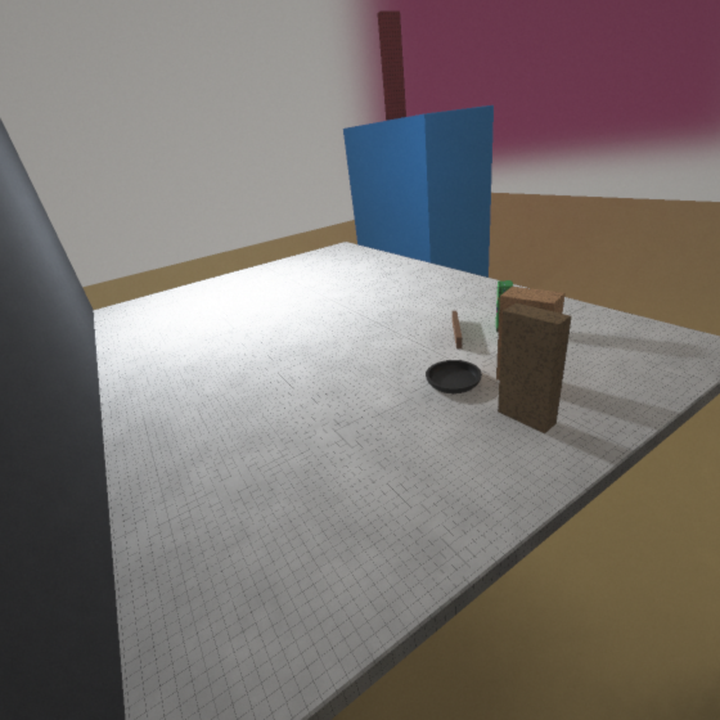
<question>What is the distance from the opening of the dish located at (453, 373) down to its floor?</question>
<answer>approx. 1.1 centimeters</answer>
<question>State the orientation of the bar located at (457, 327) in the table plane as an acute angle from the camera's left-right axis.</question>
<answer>approx. 82°</answer>
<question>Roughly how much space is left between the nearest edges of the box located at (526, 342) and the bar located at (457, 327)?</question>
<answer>approx. 17.8 centimeters</answer>
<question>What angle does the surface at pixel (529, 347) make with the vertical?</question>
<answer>approx. 0°</answer>
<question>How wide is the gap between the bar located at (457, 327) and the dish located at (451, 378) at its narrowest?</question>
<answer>approx. 6.2 centimeters</answer>
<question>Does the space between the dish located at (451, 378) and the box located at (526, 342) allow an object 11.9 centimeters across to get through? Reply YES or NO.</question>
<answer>NO</answer>
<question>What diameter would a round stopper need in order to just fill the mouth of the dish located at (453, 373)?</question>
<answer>approx. 7.7 centimeters</answer>
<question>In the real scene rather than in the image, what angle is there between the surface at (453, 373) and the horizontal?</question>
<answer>approx. 2°</answer>
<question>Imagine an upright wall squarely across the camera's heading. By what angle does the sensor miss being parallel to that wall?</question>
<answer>approx. 29°</answer>
